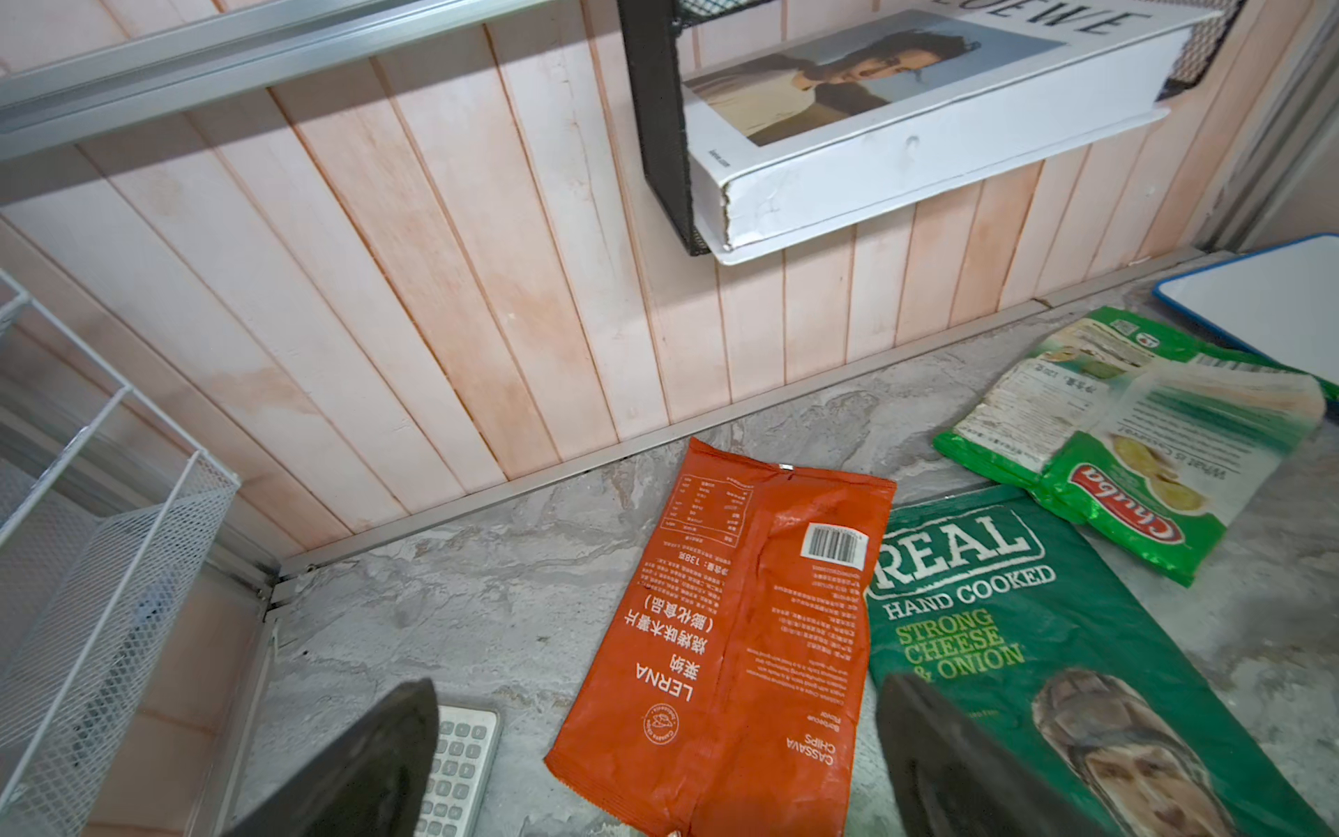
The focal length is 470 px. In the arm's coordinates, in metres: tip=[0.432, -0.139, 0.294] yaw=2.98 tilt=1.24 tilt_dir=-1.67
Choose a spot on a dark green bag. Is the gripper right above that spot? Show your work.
Dark green bag: pixel (1001, 612)
Spot straight below the gripper: (741, 836)
Offset right in the picture ≈ 0.200 m
Offset up in the picture ≈ 0.112 m
Picture right, in the arm's axes = (cos(yaw), sin(yaw)) = (cos(2.98), sin(2.98)) = (-0.987, 0.161)
Picture up, in the arm's axes = (-sin(yaw), cos(yaw)) = (-0.161, -0.987)
Move = offset right × picture right + offset up × picture up = 0.200 × (-0.987, 0.161) + 0.112 × (-0.161, -0.987) = (-0.215, -0.078) m
Goal = tip + move = (0.432, -0.139) + (-0.215, -0.078) = (0.217, -0.217) m
Distance to move = √((-0.215)² + (-0.078)²) = 0.229 m
Lined up (within 0.02 m)? 0.229 ≥ 0.02, so no
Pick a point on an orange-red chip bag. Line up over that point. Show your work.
Orange-red chip bag: pixel (704, 742)
Spot straight below the gripper: (741, 836)
Offset right in the picture ≈ -0.020 m
Offset up in the picture ≈ 0.048 m
Picture right, in the arm's axes = (cos(yaw), sin(yaw)) = (cos(2.98), sin(2.98)) = (-0.987, 0.161)
Picture up, in the arm's axes = (-sin(yaw), cos(yaw)) = (-0.161, -0.987)
Move = offset right × picture right + offset up × picture up = -0.020 × (-0.987, 0.161) + 0.048 × (-0.161, -0.987) = (0.012, -0.051) m
Goal = tip + move = (0.432, -0.139) + (0.012, -0.051) = (0.444, -0.190) m
Distance to move = √(0.012² + (-0.051)²) = 0.052 m
Already lined up (within 0.02 m)? 0.052 ≥ 0.02, so no
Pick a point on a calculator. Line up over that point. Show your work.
Calculator: pixel (467, 727)
Spot straight below the gripper: (741, 836)
Offset right in the picture ≈ -0.195 m
Offset up in the picture ≈ 0.063 m
Picture right, in the arm's axes = (cos(yaw), sin(yaw)) = (cos(2.98), sin(2.98)) = (-0.987, 0.161)
Picture up, in the arm's axes = (-sin(yaw), cos(yaw)) = (-0.161, -0.987)
Move = offset right × picture right + offset up × picture up = -0.195 × (-0.987, 0.161) + 0.063 × (-0.161, -0.987) = (0.182, -0.094) m
Goal = tip + move = (0.432, -0.139) + (0.182, -0.094) = (0.614, -0.233) m
Distance to move = √(0.182² + (-0.094)²) = 0.205 m
Already lined up (within 0.02 m)? 0.205 ≥ 0.02, so no
